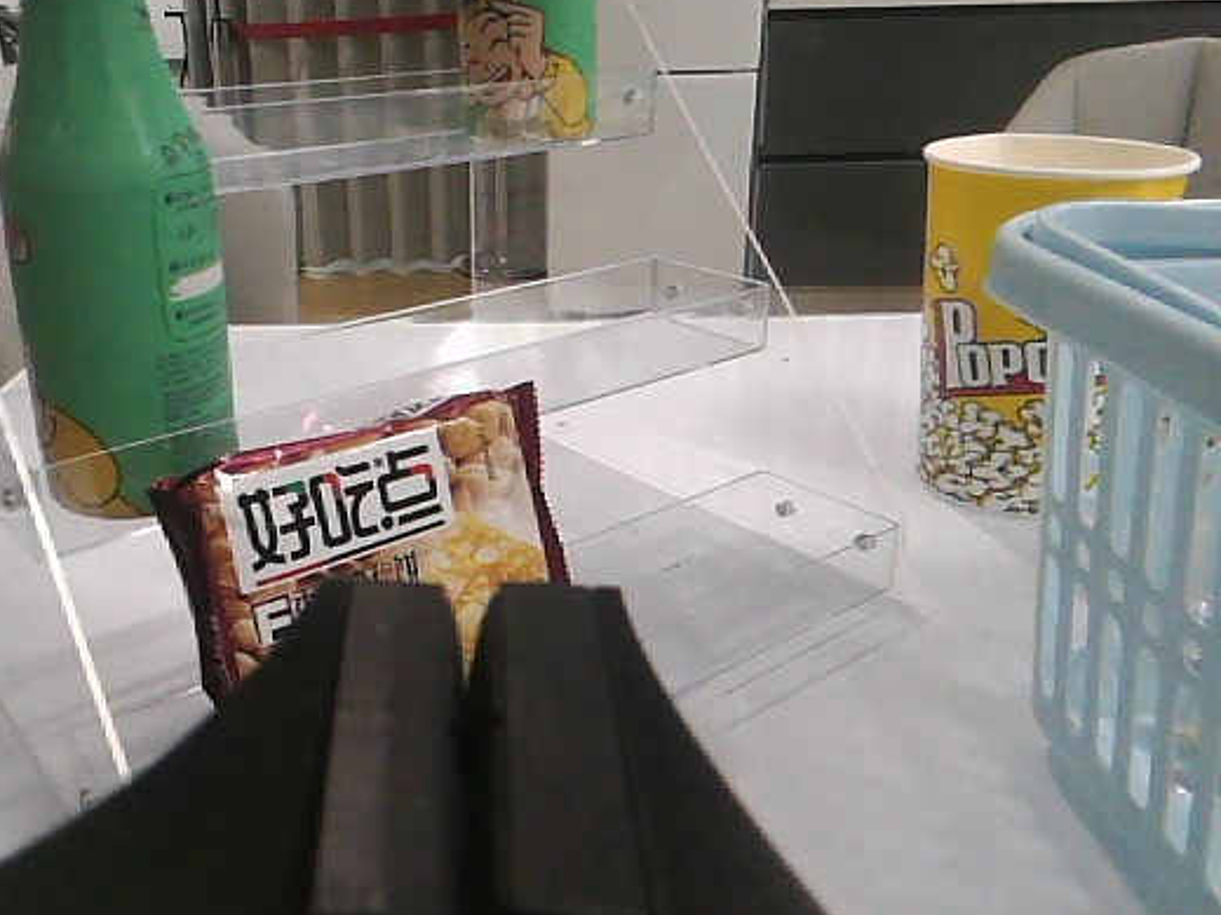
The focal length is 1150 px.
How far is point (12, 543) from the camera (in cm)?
59.3
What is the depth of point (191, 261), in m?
0.365
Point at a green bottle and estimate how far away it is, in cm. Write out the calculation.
Location: (106, 179)
Endpoints: (2, 214), (211, 184)
Apparent span = sqrt((211 - 2)^2 + (214 - 184)^2) = 211 px
Real span: about 6.4 cm
Distance from the camera = focal length * real span / apparent span = 1150 * 6.4 / 211 = 34.9 cm
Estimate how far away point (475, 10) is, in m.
0.528
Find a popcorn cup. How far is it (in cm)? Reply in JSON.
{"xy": [982, 360], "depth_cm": 57.2}
